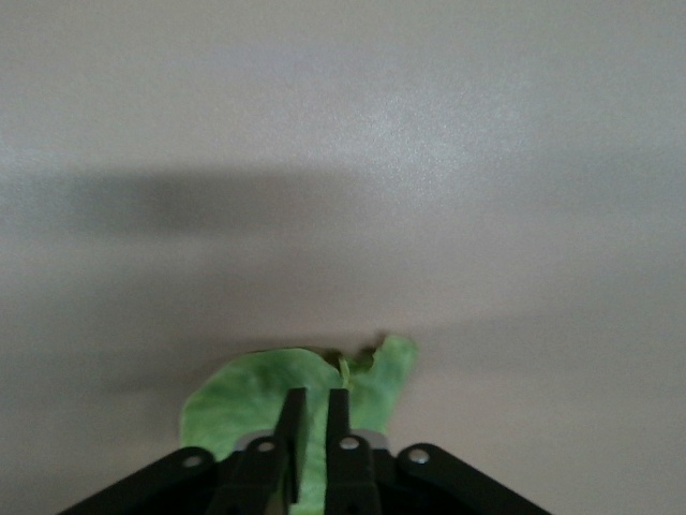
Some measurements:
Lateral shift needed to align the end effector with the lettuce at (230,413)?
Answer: 46 mm left
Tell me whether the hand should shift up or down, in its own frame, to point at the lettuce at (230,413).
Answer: down
